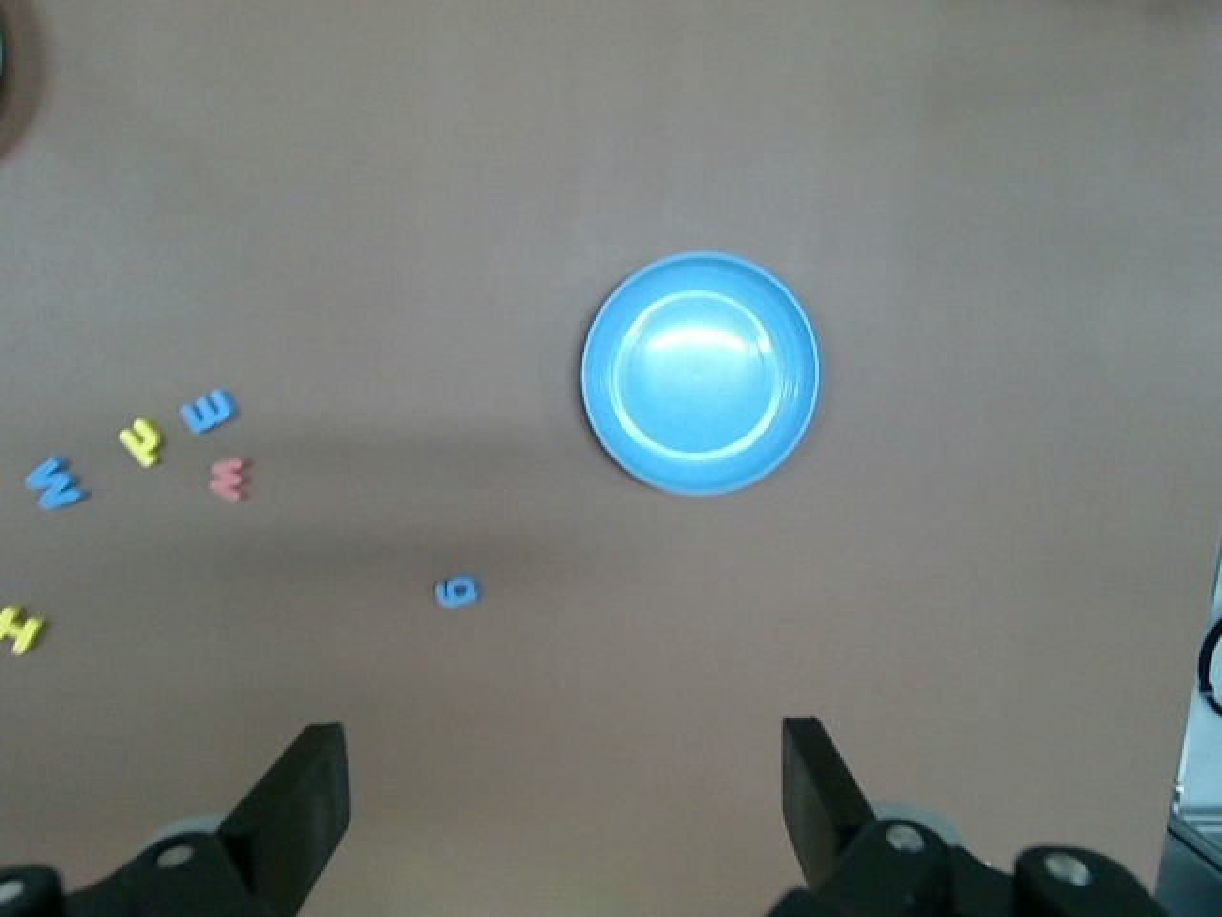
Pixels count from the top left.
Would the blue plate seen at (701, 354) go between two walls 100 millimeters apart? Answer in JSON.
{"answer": false}
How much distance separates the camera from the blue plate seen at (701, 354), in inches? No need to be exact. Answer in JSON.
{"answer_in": 24}
